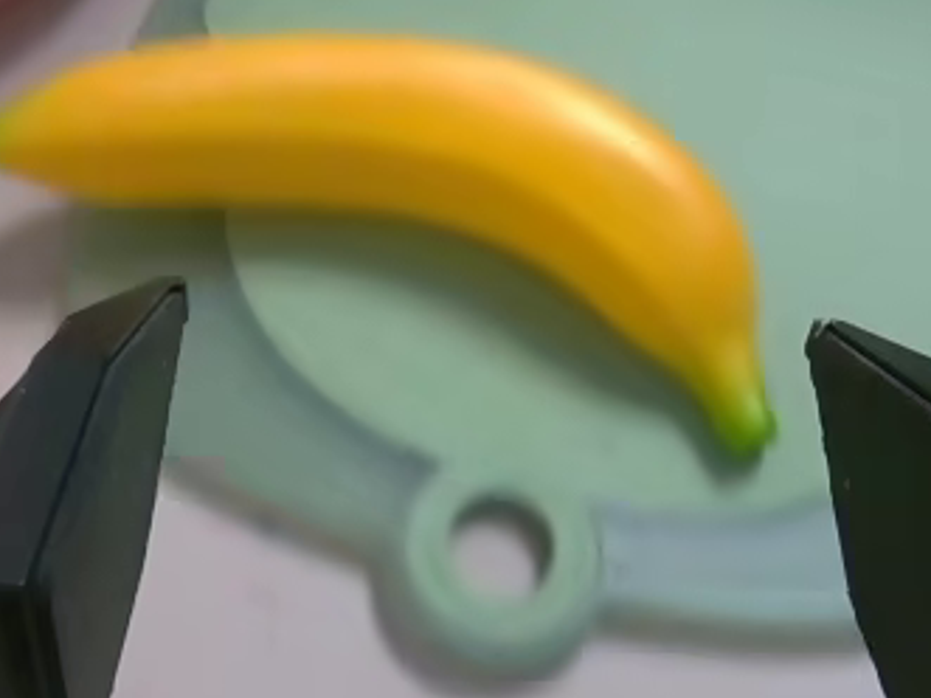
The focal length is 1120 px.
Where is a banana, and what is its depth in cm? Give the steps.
Pixel: (409, 150)
Edge pixels: (115, 56), (757, 307)
Size in pixels = √((757 − 115)² + (307 − 56)²) = 689 px
Actual size ≈ 13.1 cm
Distance from the camera = focal length × actual size ÷ size in pixels = 1120 × 13.1 ÷ 689 = 21.3 cm
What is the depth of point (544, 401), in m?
0.213
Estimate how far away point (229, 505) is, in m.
0.205
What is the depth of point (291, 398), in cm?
21.4
